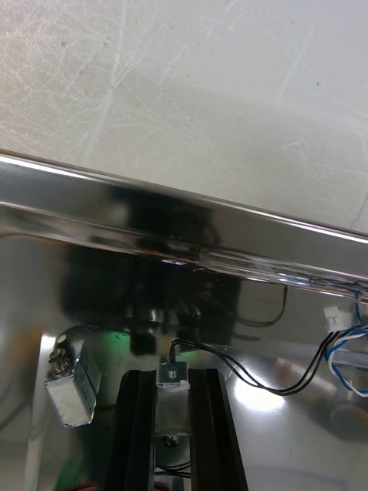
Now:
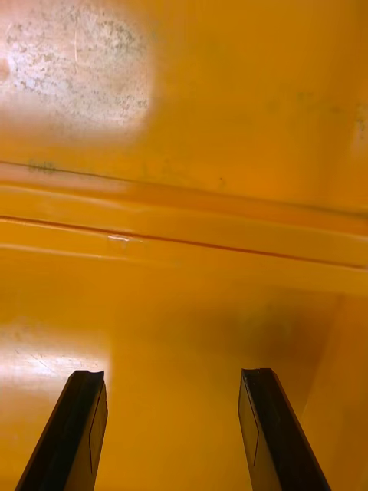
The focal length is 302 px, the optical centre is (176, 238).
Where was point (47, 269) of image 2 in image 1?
out of view
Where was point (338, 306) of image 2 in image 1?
out of view
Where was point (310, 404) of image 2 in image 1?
out of view
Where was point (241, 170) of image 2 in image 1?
out of view
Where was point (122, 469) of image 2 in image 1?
out of view
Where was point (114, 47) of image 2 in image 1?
out of view
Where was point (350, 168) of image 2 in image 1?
out of view
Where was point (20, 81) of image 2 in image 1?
out of view
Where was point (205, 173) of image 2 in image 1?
out of view
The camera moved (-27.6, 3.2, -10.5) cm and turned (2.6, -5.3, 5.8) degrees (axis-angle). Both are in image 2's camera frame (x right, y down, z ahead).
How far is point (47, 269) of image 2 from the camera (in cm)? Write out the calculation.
In image 1: out of view, so can't triangulate
Estimated depth: about 21.4 cm
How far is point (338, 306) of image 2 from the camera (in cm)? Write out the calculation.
In image 1: out of view, so can't triangulate
Estimated depth: about 22.7 cm
